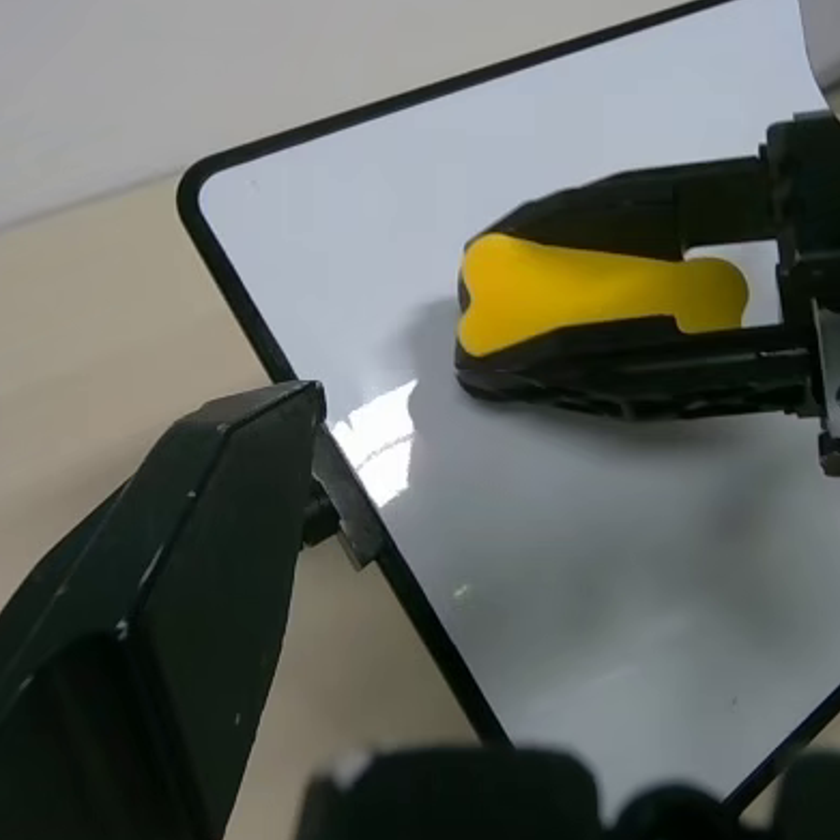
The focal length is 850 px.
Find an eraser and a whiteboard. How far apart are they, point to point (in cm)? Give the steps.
Eraser: pixel (587, 295), depth ≈ 18.9 cm
Whiteboard: pixel (645, 574), depth ≈ 19.4 cm
Gap in the image plane ≈ 6.5 cm
Depth gap = 19.4 - 18.9 = 0.5 cm
Total distance = sqrt(gap in the image plane^2 + depth gap^2) = sqrt(6.5^2 + 0.5^2) = 6.5 cm
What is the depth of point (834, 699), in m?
0.20
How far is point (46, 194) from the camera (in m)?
0.43
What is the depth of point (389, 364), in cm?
19.2
